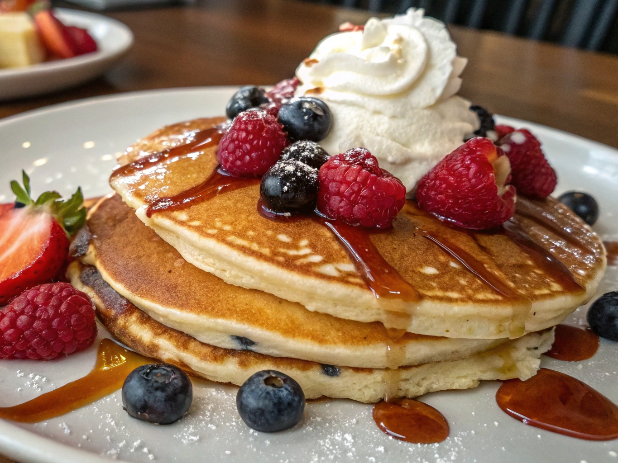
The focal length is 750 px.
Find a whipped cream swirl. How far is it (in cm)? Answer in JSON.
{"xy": [392, 92], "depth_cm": 18.9}
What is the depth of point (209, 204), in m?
0.175
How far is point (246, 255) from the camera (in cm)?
15.9
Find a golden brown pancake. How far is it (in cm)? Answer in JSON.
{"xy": [412, 245], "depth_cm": 16.9}
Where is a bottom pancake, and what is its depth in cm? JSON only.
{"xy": [301, 370], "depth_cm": 15.9}
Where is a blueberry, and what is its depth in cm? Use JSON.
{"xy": [157, 393], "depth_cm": 14.4}
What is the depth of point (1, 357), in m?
0.160
